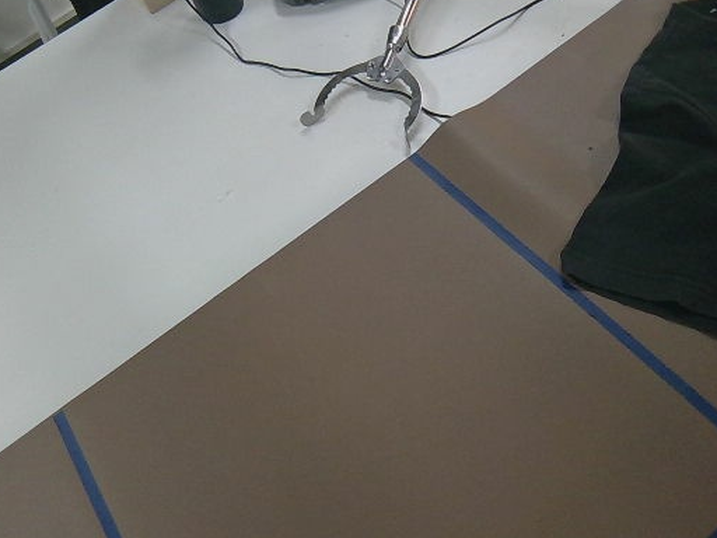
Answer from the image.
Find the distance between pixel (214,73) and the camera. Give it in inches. That's 36.5 in.
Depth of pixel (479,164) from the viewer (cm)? Depth: 61.9 cm.
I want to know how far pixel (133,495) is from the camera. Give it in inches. 20.6 in from the camera.
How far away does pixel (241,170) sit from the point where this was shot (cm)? Around 82.1 cm.
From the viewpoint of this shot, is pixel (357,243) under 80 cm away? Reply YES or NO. YES
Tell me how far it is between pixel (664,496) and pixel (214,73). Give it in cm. Best guess: 77.1 cm.
